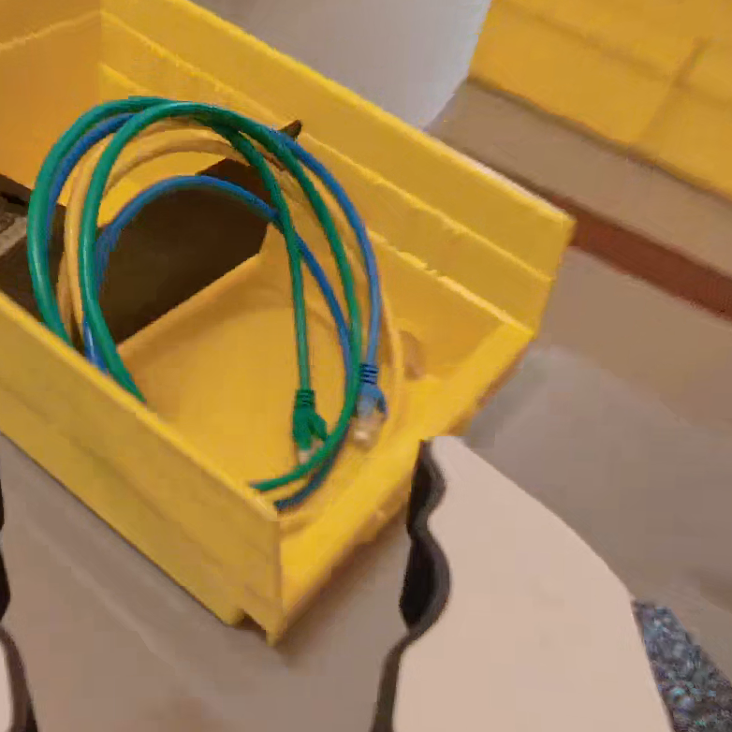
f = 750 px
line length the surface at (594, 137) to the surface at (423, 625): 592 millimeters
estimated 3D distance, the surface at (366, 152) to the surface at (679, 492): 229 millimeters
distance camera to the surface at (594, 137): 628 millimeters
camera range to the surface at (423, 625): 85 millimeters
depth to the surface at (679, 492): 414 millimeters
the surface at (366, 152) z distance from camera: 385 millimeters
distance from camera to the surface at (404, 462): 304 millimeters
